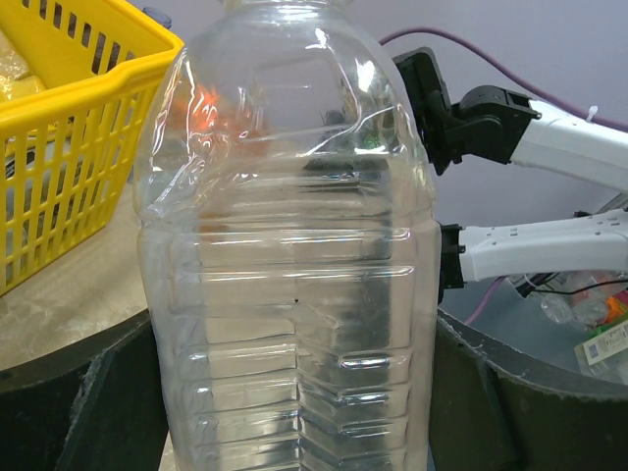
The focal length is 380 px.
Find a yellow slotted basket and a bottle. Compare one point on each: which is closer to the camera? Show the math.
Yellow slotted basket: pixel (69, 136), depth ~ 28.7 cm
Bottle: pixel (288, 245), depth ~ 9.2 cm
Comparison: 9.2 < 28.7
Closer to the camera: bottle
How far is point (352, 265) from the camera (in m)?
0.093
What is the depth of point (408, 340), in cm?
9.9
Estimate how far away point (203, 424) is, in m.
0.098
